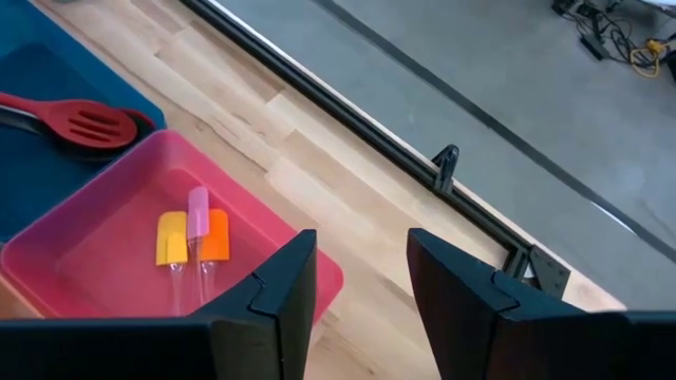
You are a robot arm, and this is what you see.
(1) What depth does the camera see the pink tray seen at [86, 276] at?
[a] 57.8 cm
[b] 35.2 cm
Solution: b
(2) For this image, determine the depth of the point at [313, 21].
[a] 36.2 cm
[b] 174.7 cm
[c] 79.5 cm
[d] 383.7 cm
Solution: b
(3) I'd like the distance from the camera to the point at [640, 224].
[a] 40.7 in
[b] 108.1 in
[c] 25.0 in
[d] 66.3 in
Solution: d
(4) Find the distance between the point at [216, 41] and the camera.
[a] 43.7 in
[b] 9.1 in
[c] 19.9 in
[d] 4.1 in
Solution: c
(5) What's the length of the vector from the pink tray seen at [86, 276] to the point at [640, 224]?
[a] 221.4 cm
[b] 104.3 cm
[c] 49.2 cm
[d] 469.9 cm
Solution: a
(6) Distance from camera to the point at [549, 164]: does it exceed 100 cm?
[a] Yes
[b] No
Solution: a
